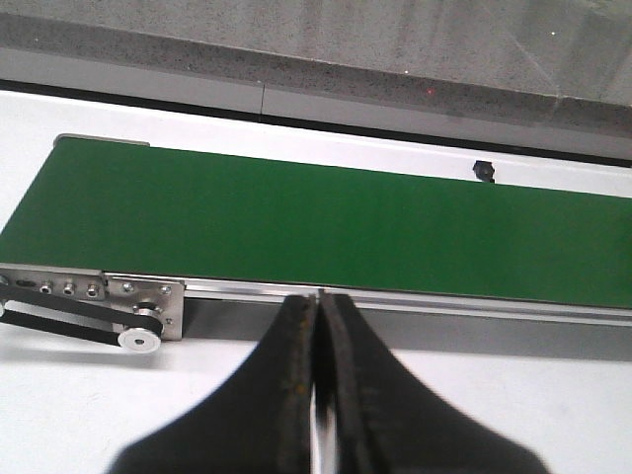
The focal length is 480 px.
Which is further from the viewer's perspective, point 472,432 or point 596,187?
point 596,187

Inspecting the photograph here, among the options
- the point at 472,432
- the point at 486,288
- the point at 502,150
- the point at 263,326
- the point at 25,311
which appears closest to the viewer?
the point at 472,432

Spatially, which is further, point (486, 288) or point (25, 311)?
point (486, 288)

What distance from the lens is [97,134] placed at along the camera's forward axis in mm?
551

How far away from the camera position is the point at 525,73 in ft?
2.161

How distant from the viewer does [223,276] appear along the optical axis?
1.118 feet

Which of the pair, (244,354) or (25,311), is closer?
(25,311)

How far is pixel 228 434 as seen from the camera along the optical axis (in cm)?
6.2

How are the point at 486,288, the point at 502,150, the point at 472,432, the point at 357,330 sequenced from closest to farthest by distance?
the point at 472,432 → the point at 357,330 → the point at 486,288 → the point at 502,150

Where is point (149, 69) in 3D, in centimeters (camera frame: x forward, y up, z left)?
(58.0, 17.3, 19.9)

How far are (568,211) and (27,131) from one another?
0.568 m

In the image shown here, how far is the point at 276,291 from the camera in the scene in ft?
1.140

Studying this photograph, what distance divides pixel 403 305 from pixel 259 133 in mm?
329

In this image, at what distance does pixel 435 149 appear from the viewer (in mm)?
659

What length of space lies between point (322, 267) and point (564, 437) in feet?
0.740

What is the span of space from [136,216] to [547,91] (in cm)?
52.4

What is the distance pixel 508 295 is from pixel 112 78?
19.76 inches

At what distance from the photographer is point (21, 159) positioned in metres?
0.498

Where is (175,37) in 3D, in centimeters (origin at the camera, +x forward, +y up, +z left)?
(55.4, 20.2, 16.1)

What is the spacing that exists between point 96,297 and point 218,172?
0.490 ft

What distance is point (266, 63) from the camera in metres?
0.577

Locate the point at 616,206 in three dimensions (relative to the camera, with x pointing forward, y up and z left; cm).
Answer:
(48.8, 0.8, -29.9)

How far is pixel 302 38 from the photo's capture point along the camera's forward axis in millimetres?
621
